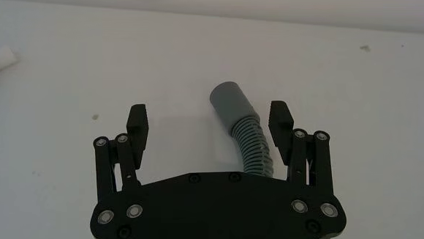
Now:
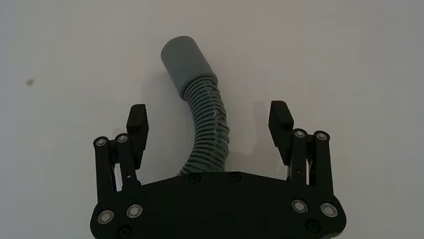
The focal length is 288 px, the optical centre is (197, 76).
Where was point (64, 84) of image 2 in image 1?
[123, 120]
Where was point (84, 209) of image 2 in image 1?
hidden
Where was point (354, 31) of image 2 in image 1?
[376, 80]
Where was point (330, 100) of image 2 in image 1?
[358, 140]
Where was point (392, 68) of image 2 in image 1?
[414, 114]
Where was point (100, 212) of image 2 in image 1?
on the gripper
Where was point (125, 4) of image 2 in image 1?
[173, 52]
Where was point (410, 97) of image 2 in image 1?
out of view
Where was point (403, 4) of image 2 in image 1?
[420, 56]
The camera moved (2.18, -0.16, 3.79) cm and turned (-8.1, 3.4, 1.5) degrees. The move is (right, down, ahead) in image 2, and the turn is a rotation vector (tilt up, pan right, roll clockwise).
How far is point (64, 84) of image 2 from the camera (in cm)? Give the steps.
Same point in image 1: (123, 120)
Lens distortion: small
With the camera's turn undone = (123, 120) rotated by (8.1, -3.4, -1.5) degrees = (106, 81)
Shift in x = 106 - 64 = 42 px
Pixels from centre = 106 - 197 = -91 px
Depth = (focal length * move right - pixels from centre * move ahead) / shift = (288 * 2.18 - (-91) * 3.79) / 42 = (627.84 - (-344.89)) / 42 = 972.73 / 42 = 23.2 cm
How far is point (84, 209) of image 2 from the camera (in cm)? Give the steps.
Same point in image 1: hidden, so can't triangulate
Estimated depth ~ 17.7 cm
